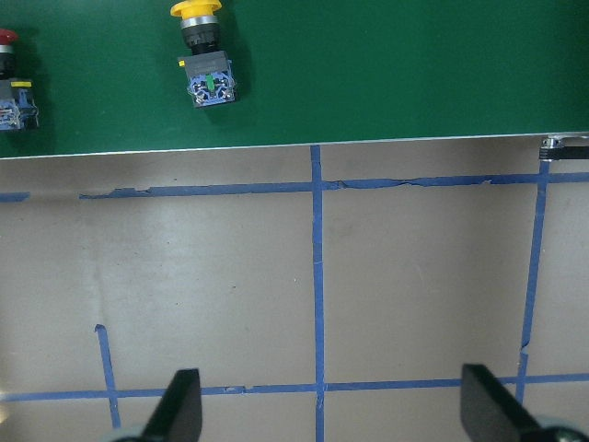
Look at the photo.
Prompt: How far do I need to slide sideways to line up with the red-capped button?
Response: 24.4 cm left.

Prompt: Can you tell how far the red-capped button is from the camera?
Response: 34.2 cm.

